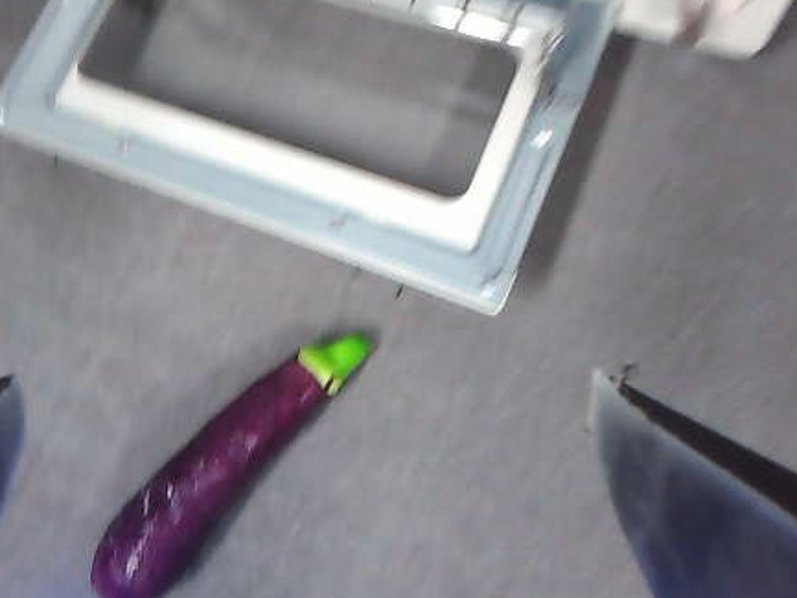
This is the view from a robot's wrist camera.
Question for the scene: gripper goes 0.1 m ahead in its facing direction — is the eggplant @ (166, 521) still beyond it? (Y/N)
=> Y
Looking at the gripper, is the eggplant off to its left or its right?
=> left
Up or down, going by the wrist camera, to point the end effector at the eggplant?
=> down
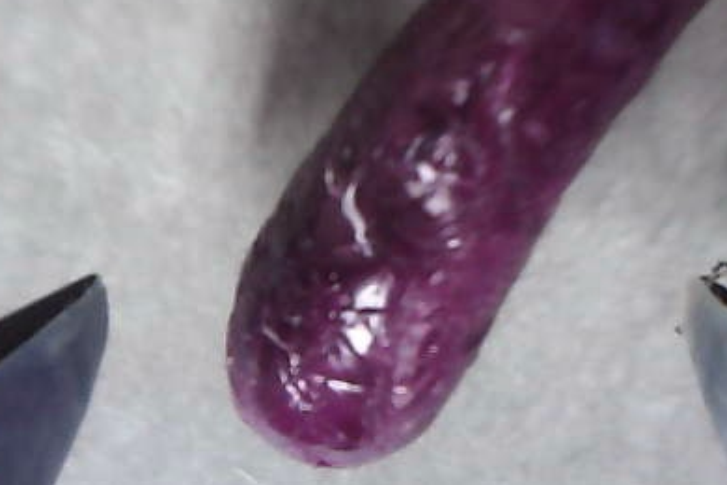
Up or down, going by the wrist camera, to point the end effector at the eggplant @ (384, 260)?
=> up
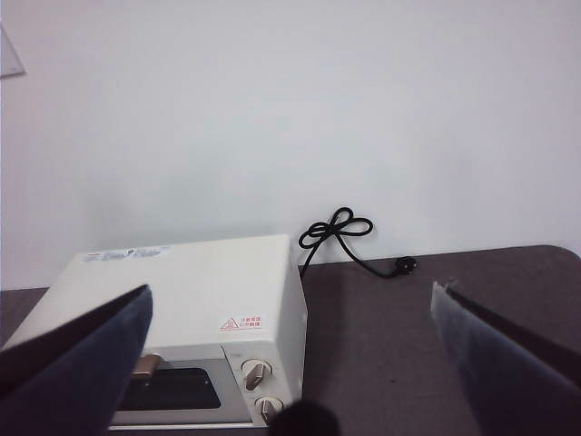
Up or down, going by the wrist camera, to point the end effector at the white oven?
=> down
